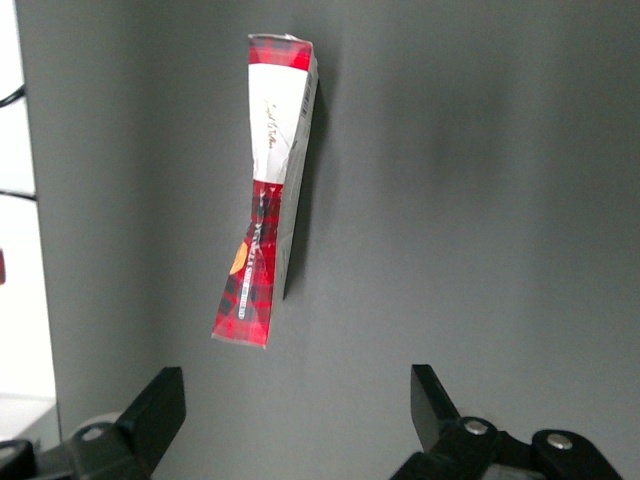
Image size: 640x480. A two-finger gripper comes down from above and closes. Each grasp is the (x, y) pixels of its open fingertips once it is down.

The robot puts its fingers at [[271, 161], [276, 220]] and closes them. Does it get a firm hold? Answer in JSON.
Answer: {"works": false, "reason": "too_narrow"}

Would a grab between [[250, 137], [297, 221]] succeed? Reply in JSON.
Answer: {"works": false, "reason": "slips"}

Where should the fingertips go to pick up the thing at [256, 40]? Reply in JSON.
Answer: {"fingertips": [[245, 187], [303, 194]]}

